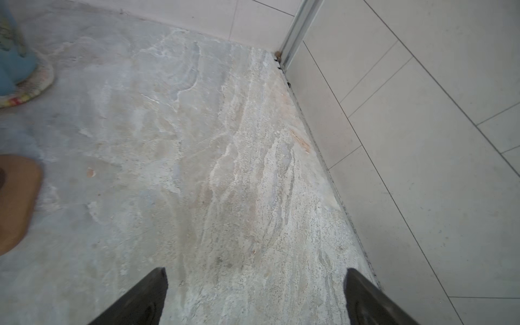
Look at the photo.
Q1. After going 13 centimetres forward, am I still short of the whitish woven coaster at (36,81)? Answer yes or no.
A1. yes

Q2. The whitish woven coaster at (36,81): lateral and vertical shift needed to align the TCP (centimetres)? Round it. Spell it out.
A2. twenty-five centimetres to the left, eight centimetres up

